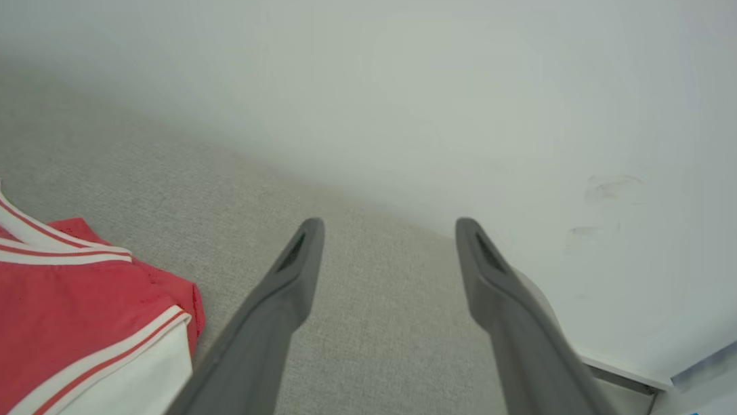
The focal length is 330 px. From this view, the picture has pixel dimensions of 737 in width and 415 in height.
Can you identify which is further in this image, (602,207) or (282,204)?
(602,207)

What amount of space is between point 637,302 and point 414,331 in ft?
2.079

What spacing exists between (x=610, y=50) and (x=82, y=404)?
2.052 feet

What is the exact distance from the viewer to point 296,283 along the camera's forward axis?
8.4 centimetres

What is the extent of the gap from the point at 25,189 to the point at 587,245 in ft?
2.539

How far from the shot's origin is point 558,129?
491mm

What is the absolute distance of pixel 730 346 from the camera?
69.2cm

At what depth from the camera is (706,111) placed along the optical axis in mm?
443

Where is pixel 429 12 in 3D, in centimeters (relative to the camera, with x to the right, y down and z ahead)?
(8.1, -26.1, 43.7)

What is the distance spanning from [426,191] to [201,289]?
0.408 meters

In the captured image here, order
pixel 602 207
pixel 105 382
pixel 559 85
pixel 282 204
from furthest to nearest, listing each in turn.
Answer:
pixel 602 207 > pixel 559 85 > pixel 282 204 > pixel 105 382

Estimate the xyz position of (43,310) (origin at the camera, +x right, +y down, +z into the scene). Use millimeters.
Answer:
(-181, 57, 183)

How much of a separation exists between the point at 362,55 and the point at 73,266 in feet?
1.359

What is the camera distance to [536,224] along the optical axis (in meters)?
0.589

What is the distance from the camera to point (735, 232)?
0.537m

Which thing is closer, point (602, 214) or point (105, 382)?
point (105, 382)

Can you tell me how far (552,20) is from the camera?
16.45 inches

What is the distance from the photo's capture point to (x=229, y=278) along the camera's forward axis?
0.919 ft

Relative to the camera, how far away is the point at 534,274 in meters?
0.650

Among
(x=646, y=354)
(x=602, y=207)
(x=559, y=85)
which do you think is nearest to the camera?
(x=559, y=85)

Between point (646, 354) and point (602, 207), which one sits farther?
point (646, 354)

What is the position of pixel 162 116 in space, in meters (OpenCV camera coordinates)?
(-0.361, -0.158, 0.591)

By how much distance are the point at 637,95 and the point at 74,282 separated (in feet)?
2.133
